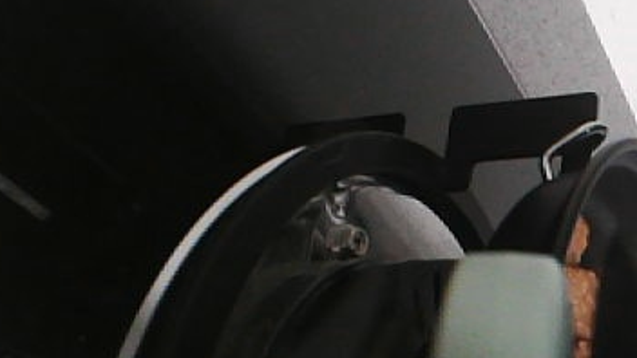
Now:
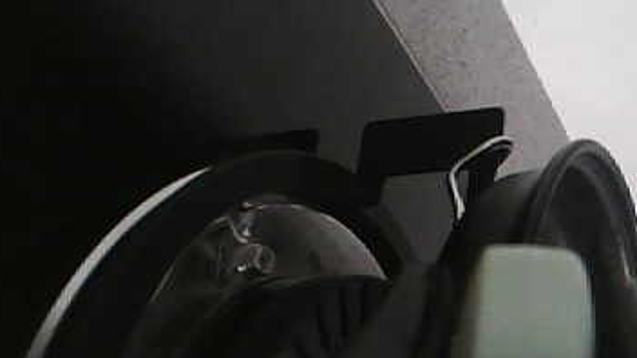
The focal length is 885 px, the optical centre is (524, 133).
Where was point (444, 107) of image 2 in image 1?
[526, 95]
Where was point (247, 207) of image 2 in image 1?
[340, 187]
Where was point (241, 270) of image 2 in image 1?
[335, 250]
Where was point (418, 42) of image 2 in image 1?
[500, 30]
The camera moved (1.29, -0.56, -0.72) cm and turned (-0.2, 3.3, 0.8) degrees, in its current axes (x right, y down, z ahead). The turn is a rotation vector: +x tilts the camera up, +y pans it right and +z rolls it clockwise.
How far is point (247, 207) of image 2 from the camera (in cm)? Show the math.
Match in image 1: (340, 187)
Lens distortion: small
With the camera's turn undone = (340, 187) rotated by (0.2, -3.3, -0.8) degrees = (287, 188)
Disparity in x = 287 - 247 = 40 px
Pixels from centre = 287 - 524 = -237 px
Depth = (focal length * move right - pixels from centre * move ahead) / disparity = (885 * 1.29 - (-237) * (-0.72)) / 40 = (1141.65 - 170.64) / 40 = 971.01 / 40 = 24.3 cm
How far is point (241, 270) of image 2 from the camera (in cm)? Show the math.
Match in image 1: (335, 250)
Lens distortion: small
With the camera's turn undone = (335, 250) rotated by (0.2, -3.3, -0.8) degrees = (283, 252)
Disparity in x = 283 - 241 = 42 px
Pixels from centre = 283 - 524 = -241 px
Depth = (focal length * move right - pixels from centre * move ahead) / disparity = (885 * 1.29 - (-241) * (-0.72)) / 42 = (1141.65 - 173.52) / 42 = 968.13 / 42 = 23.1 cm
